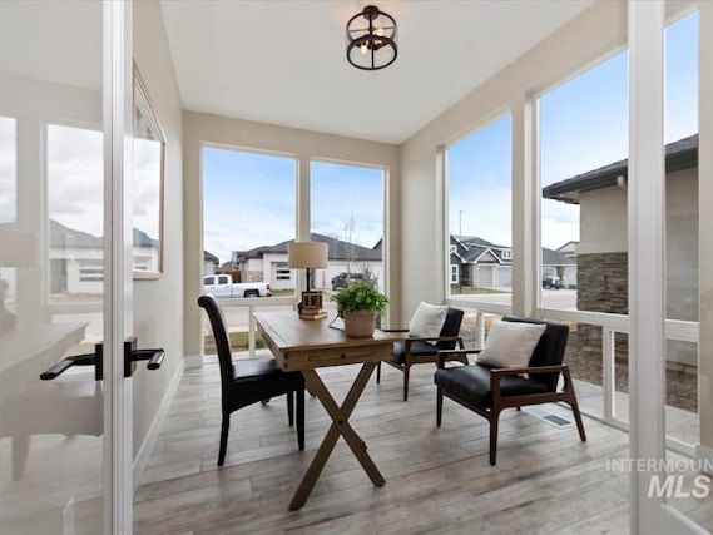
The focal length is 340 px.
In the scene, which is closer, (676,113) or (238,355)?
(676,113)

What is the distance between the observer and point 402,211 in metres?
5.26

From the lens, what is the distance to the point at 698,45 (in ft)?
4.37

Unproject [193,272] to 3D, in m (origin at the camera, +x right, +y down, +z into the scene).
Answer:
(-2.05, 0.06, 4.30)

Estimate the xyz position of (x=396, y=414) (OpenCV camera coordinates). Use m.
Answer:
(0.34, 1.23, 2.83)

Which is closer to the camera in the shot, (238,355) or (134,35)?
(134,35)

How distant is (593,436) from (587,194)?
1864mm

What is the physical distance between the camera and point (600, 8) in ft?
8.25

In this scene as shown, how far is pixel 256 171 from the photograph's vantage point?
184 inches

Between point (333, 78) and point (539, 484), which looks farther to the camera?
point (333, 78)

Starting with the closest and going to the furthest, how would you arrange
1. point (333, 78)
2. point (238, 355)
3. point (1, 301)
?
point (1, 301) < point (333, 78) < point (238, 355)

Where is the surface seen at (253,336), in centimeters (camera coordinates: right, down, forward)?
(-139, 94, 463)

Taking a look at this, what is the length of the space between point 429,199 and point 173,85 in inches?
126

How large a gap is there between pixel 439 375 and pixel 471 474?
2.35 ft

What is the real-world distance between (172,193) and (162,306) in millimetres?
1264

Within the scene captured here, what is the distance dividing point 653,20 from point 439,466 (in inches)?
91.4

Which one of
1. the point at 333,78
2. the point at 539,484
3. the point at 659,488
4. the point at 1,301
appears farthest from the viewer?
the point at 333,78

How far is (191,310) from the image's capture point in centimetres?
430

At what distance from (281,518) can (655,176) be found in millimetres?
2138

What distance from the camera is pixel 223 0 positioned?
2.58 metres

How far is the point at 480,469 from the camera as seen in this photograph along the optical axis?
204 cm

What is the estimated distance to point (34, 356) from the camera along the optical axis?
72 cm

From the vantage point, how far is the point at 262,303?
466cm
